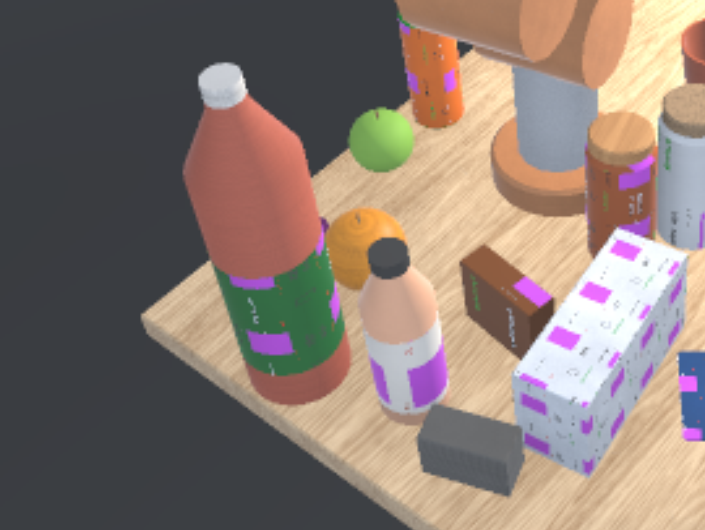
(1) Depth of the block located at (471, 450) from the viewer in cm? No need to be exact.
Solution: I'd estimate 92 cm.
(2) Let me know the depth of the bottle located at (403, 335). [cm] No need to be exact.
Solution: Estimated at 92 cm.
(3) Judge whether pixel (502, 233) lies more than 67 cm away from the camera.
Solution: Yes
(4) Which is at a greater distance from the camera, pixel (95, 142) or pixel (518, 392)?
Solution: Pixel (95, 142) is more distant.
